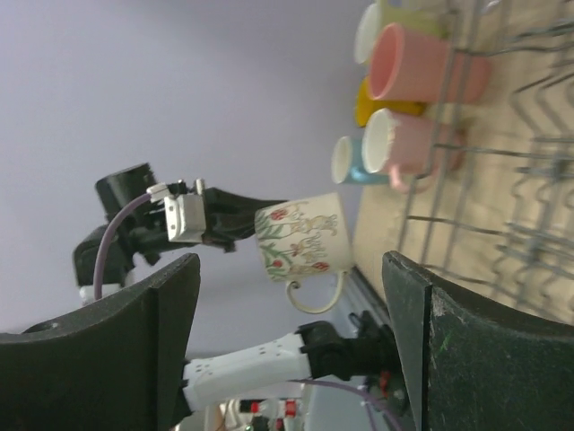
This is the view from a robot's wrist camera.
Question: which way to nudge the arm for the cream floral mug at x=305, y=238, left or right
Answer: right

